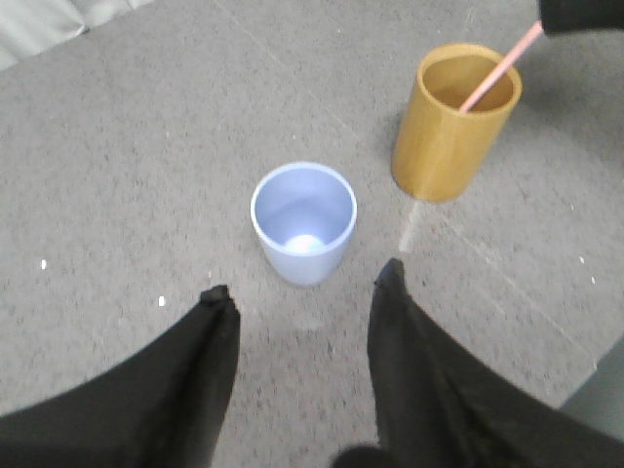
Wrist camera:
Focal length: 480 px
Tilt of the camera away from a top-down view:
26 degrees
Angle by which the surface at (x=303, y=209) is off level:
88 degrees
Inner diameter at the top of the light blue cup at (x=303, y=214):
7.1 cm
